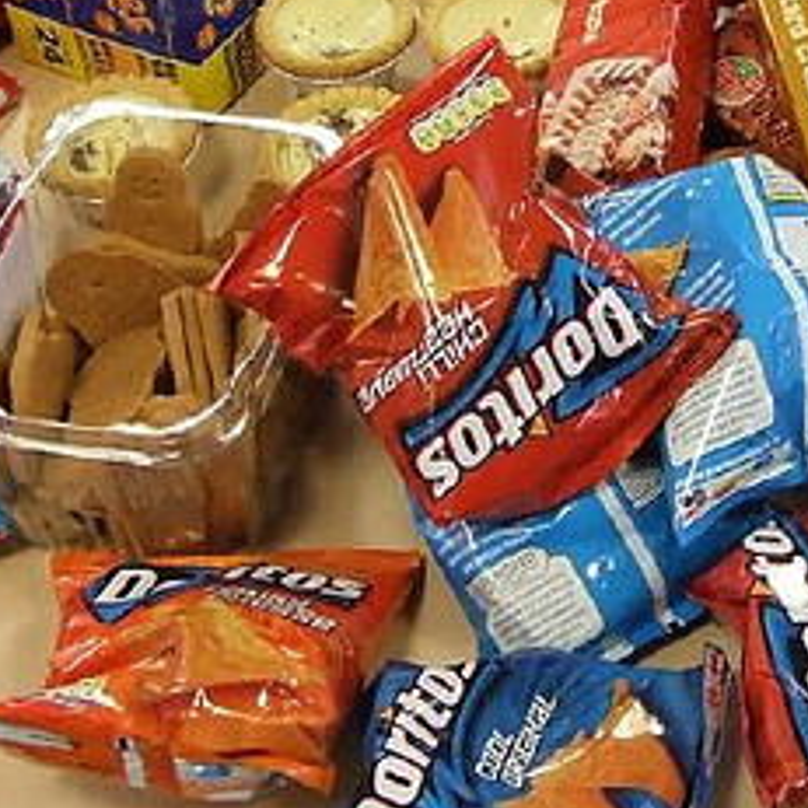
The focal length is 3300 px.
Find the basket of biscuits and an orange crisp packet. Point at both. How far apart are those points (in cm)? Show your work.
Basket of biscuits: at (124, 337), depth ≈ 127.5 cm
Orange crisp packet: at (204, 666), depth ≈ 118.3 cm
Offset in the image plane ≈ 12.2 cm
Depth offset = 127.5 − 118.3 = 9.2 cm
Straight-line distance = √(offset in the image plane² + depth offset²) = √(12.2² + 9.2²) = 15.3 cm
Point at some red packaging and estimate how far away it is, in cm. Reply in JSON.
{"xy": [470, 302], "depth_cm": 123.3}
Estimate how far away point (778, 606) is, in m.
1.215
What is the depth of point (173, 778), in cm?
118.6
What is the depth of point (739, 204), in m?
1.302
